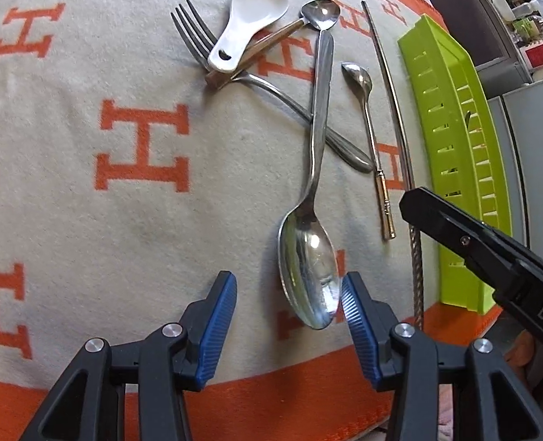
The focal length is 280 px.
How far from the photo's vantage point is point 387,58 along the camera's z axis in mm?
214

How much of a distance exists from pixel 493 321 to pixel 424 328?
0.222 metres

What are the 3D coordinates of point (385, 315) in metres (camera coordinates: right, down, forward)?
(0.039, 0.034, 0.086)

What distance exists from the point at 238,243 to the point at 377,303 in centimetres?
7.1

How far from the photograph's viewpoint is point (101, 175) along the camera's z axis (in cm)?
10.7

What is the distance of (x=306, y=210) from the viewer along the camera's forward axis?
148 mm

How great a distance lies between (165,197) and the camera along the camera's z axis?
0.395 ft

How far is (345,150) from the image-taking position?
0.560ft

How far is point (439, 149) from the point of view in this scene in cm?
20.9

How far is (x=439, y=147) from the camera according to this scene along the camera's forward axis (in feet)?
0.686

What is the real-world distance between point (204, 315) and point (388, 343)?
61 millimetres

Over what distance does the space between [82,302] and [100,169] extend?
6.0 centimetres

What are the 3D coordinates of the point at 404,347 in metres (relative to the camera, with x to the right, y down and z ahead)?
(0.039, 0.039, 0.070)

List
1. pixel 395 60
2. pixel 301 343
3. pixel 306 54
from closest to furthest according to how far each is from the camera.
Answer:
pixel 301 343, pixel 306 54, pixel 395 60

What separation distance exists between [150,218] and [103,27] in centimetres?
11.4

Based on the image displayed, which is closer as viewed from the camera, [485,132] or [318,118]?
[318,118]

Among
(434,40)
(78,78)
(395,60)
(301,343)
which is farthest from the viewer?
(395,60)

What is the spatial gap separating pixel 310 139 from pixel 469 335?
0.965ft

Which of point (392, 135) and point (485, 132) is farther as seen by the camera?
point (485, 132)

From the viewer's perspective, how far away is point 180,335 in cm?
7.8

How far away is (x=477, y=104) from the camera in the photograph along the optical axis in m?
0.246

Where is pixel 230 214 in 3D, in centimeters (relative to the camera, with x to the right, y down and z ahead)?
(-2.0, -0.3, 13.4)
